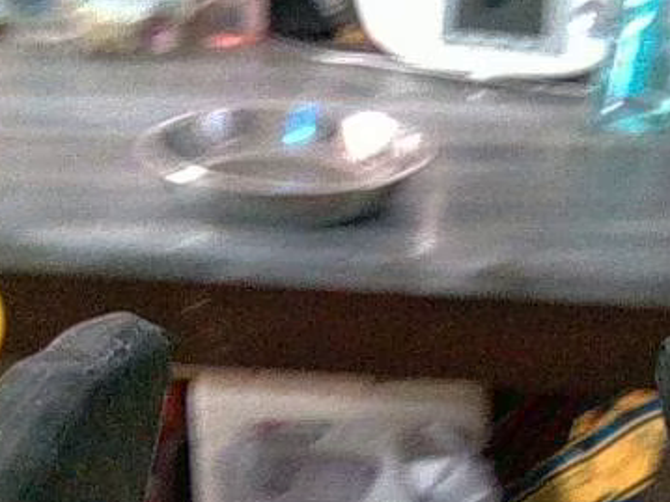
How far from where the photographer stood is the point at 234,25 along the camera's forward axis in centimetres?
85.2

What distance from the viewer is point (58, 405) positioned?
7.2cm

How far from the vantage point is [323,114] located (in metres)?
0.490

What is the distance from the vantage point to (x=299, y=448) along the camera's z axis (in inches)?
35.93

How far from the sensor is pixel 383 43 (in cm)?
74.2

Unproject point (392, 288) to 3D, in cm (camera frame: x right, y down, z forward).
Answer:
(2.9, 1.9, 38.1)

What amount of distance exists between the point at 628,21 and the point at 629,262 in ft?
0.944

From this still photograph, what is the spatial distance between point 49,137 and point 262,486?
49.5 centimetres

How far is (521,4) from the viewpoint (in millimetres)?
739

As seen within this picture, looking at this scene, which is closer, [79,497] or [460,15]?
[79,497]

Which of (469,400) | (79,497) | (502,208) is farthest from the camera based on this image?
(469,400)

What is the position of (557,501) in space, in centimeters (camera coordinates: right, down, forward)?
(27.2, 30.7, 90.3)

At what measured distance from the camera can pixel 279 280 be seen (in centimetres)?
38.0

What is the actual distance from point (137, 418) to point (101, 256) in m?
0.303

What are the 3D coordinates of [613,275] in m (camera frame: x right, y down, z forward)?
(0.140, 0.013, 0.380)

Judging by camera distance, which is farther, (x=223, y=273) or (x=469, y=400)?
(x=469, y=400)

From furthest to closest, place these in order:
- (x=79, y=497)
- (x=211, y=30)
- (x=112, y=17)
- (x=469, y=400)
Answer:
1. (x=469, y=400)
2. (x=211, y=30)
3. (x=112, y=17)
4. (x=79, y=497)

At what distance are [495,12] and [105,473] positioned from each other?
72.8 centimetres

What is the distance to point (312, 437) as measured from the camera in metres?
0.930

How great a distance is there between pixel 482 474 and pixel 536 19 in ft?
1.641

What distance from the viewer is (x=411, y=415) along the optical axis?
0.961 meters

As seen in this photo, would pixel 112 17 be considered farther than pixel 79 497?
Yes

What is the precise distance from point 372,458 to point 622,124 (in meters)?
0.481
